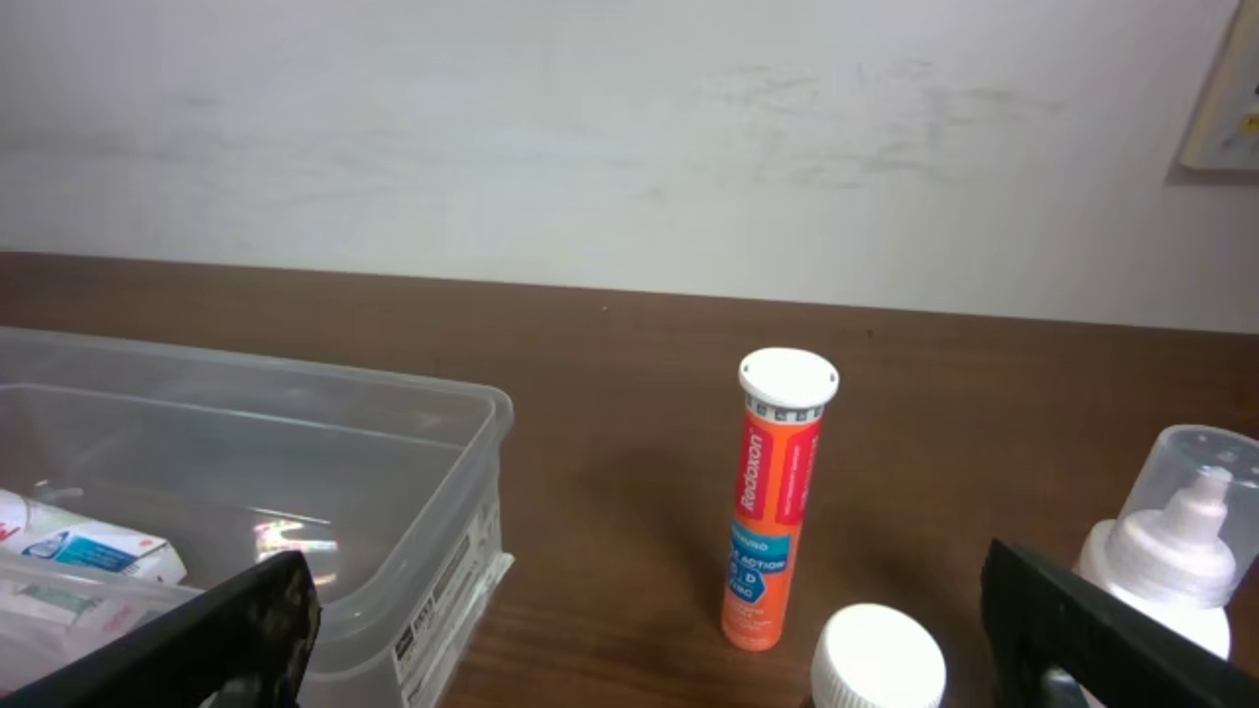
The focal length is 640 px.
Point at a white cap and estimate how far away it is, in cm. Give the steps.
Location: (876, 659)
Edges: (815, 655), (941, 655)
Span in pixels = 941 - 815 = 126 px
True span ~ 3.0 cm
Depth = focal length * true span / span in pixels = 640 * 3.0 / 126 = 15.2 cm
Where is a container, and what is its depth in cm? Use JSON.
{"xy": [789, 380], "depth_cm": 22.0}
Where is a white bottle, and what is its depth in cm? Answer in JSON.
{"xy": [1169, 553], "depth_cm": 18.1}
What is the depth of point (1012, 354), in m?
0.516
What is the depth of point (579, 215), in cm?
59.6
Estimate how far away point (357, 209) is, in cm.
63.1
